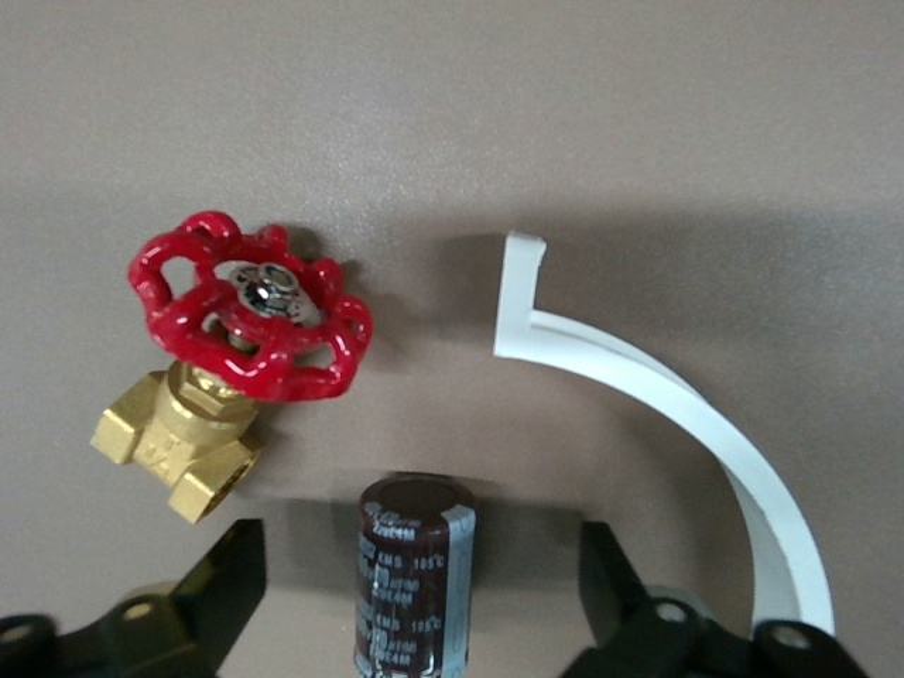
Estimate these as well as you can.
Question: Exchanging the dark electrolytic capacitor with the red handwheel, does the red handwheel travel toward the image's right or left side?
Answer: right

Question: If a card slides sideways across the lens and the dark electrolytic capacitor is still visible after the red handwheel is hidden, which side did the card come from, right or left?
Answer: left

